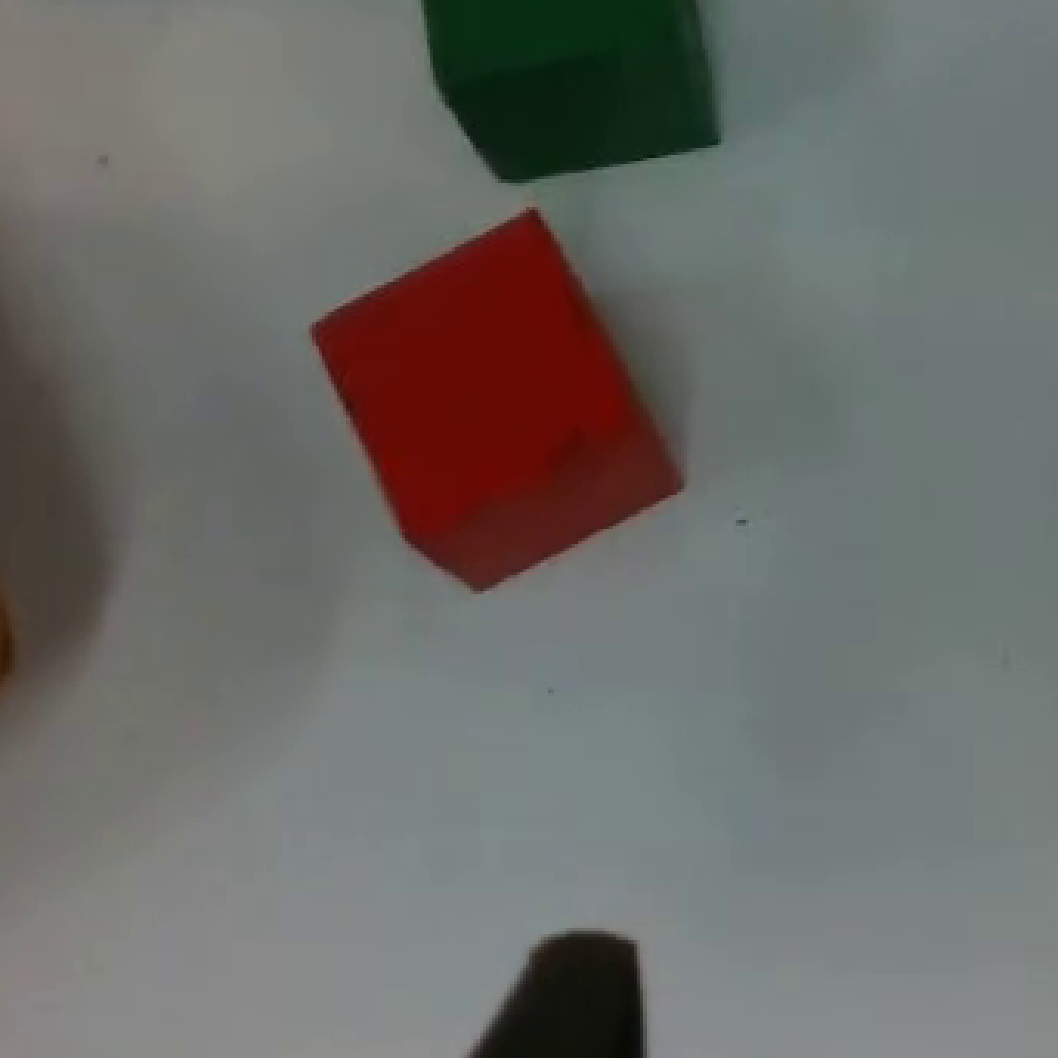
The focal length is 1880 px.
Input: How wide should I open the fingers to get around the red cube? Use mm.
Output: 50 millimeters
